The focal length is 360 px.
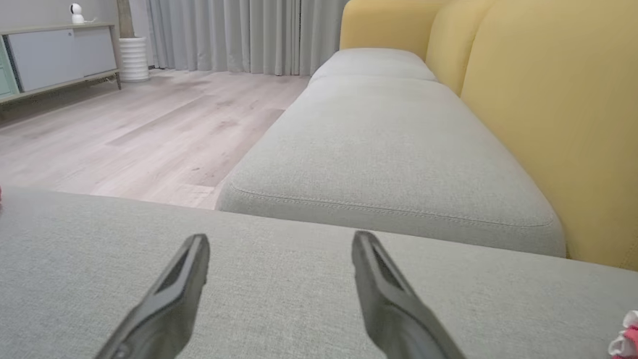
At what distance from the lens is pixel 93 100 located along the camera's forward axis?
2530 millimetres

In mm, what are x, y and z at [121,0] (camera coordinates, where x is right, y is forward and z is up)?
(-1717, 3040, 1567)

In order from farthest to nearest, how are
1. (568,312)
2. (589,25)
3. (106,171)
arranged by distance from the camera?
1. (106,171)
2. (589,25)
3. (568,312)

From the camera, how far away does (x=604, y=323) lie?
1.009ft

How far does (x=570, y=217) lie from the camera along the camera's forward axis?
0.612 metres

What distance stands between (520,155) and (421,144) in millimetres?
268

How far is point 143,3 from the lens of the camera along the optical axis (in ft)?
11.799

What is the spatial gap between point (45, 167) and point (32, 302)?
1498 millimetres

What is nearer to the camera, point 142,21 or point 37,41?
point 37,41

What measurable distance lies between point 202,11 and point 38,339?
4025 mm

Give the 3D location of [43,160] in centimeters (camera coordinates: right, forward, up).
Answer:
(-124.7, 148.4, 9.5)

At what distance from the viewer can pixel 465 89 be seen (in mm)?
1453

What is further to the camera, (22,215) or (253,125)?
(253,125)

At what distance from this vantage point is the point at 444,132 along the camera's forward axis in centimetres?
82.2

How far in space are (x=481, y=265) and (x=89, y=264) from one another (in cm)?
39.0

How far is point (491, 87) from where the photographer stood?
114.0cm

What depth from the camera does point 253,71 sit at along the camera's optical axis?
3835 millimetres

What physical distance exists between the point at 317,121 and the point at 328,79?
0.629 meters

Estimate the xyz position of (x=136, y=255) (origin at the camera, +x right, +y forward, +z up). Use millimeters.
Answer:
(-180, 329, -74)

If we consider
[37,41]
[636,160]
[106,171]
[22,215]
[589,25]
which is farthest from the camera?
[37,41]

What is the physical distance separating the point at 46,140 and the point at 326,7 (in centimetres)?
271.7

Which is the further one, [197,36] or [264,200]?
[197,36]

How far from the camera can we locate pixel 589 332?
294mm
